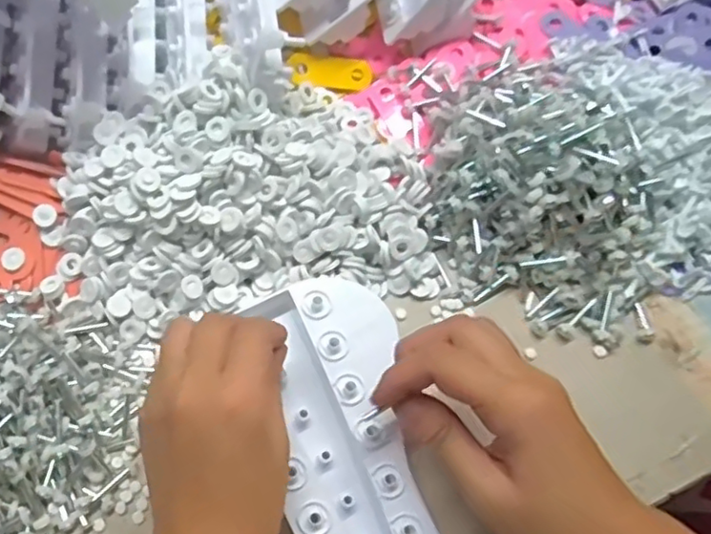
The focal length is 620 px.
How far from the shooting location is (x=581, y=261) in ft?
1.470

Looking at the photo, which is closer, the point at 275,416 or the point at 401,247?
the point at 275,416

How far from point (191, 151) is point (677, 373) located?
346 millimetres

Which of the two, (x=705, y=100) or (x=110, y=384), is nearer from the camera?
(x=110, y=384)

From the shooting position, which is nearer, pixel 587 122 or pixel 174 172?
pixel 174 172

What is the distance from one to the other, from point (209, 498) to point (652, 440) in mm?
289

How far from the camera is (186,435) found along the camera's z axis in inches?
10.91

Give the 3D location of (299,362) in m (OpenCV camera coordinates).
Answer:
(-0.038, 0.061, 0.392)

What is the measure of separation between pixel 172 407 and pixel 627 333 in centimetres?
31.0

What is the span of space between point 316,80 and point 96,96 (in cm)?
16.2

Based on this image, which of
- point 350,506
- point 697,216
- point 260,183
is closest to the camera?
point 350,506

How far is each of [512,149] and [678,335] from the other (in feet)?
0.548

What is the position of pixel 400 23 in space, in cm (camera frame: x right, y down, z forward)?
(2.6, -16.9, 46.3)

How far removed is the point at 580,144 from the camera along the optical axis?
1.438ft

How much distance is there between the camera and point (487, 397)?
0.987 ft

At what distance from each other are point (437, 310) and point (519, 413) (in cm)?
14.5

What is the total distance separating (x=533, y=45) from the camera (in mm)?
507

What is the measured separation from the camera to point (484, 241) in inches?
17.59

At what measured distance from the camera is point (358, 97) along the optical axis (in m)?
0.476

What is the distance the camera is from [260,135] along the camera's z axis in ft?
1.338

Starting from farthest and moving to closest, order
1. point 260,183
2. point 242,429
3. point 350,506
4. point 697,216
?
point 697,216, point 260,183, point 350,506, point 242,429

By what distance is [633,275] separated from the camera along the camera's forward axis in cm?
46.4

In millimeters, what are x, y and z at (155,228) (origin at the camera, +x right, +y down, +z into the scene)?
(-128, -25, 380)
